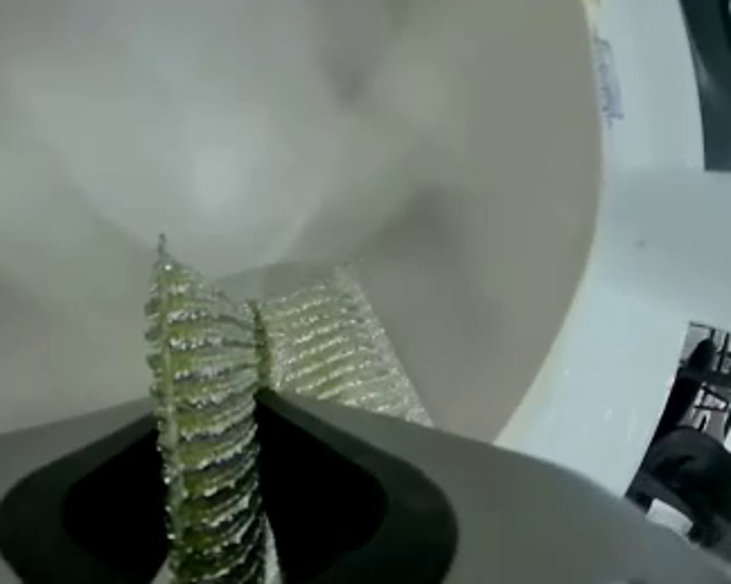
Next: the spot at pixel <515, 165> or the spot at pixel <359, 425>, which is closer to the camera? The spot at pixel <359, 425>
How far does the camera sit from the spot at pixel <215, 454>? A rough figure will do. 3 inches
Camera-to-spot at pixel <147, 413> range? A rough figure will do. 3 inches
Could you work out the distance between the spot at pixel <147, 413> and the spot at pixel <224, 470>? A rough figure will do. 1 inch
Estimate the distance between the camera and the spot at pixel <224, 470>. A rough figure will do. 3 inches
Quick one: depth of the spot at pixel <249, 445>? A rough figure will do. 4 inches
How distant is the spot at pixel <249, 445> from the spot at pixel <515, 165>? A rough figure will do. 5 inches
